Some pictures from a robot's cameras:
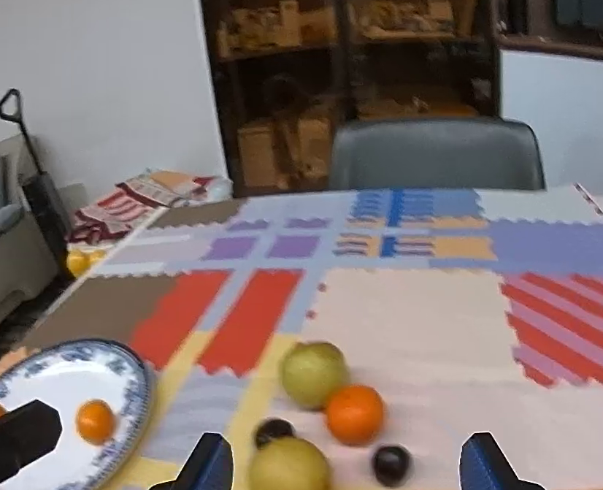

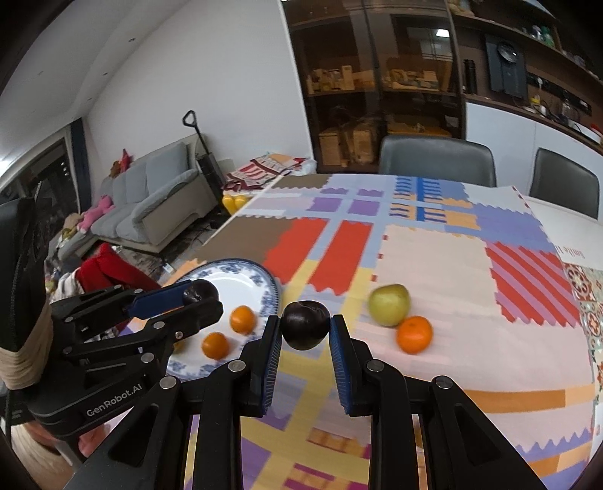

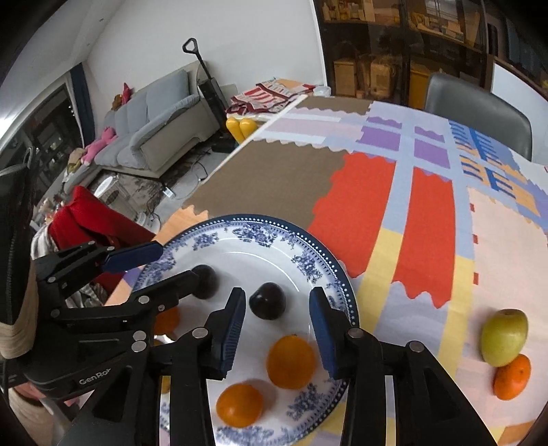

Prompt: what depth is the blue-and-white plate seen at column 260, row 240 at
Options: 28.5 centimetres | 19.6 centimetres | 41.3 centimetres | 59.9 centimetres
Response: 19.6 centimetres

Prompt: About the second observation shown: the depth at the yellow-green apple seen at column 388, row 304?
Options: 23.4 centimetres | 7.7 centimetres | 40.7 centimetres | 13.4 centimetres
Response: 23.4 centimetres

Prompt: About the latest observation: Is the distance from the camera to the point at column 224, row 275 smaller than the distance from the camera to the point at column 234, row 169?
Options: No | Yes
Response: Yes

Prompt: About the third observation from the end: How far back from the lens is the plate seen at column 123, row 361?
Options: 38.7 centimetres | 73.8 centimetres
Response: 38.7 centimetres

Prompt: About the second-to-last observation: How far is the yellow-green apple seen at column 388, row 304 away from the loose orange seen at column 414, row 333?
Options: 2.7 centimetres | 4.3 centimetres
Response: 4.3 centimetres

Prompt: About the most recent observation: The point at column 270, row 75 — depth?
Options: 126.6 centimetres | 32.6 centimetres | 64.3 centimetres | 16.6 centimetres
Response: 126.6 centimetres

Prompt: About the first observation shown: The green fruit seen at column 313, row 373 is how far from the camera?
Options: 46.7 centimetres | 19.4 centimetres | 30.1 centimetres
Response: 30.1 centimetres

